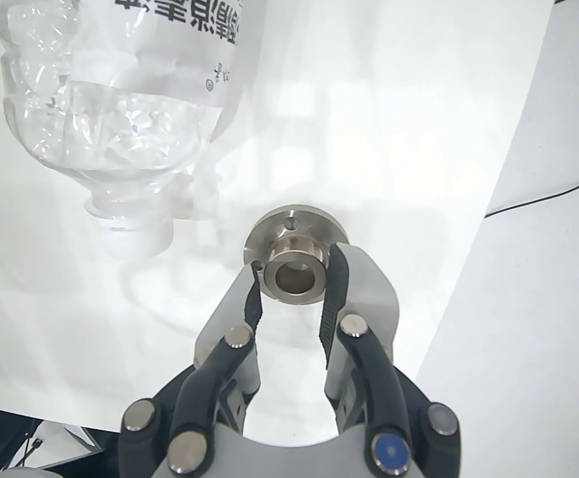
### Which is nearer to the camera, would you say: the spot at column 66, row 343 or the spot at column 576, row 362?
the spot at column 66, row 343

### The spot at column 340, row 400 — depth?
~83 millimeters

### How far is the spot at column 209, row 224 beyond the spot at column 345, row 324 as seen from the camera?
~65 millimeters

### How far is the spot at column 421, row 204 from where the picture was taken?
~127 millimeters

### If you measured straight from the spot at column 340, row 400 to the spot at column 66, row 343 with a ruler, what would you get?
~224 millimeters

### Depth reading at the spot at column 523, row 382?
~981 millimeters

